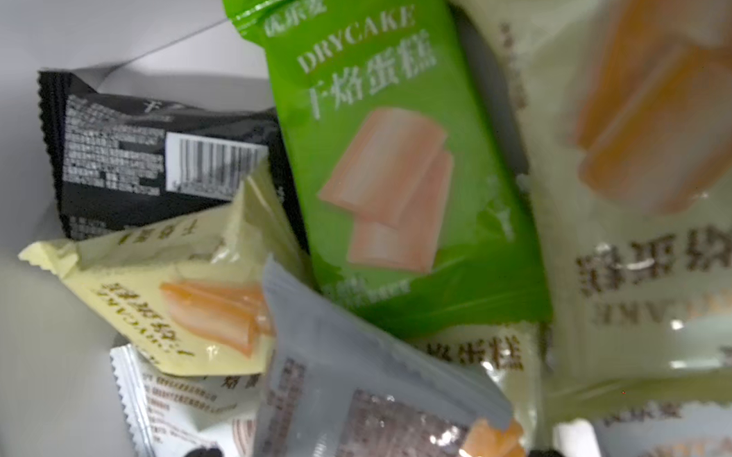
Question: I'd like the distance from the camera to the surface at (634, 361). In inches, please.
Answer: The surface at (634, 361) sits about 3.1 inches away.

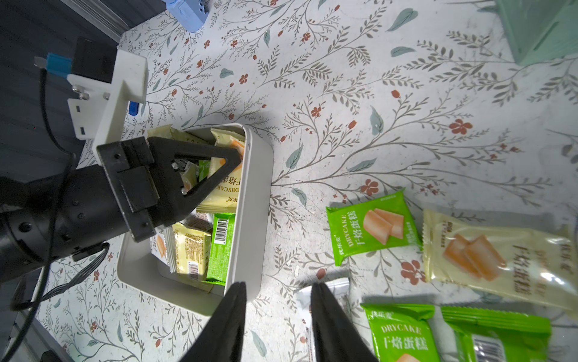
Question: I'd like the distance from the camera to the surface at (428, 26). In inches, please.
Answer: The surface at (428, 26) sits about 8.6 inches away.

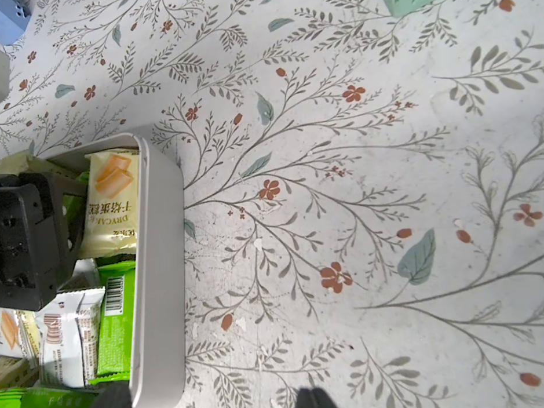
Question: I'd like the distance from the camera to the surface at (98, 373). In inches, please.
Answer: The surface at (98, 373) sits about 10.0 inches away.

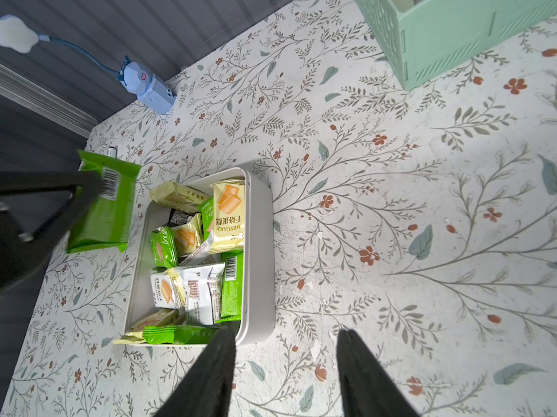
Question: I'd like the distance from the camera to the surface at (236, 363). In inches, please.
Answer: The surface at (236, 363) sits about 11.3 inches away.

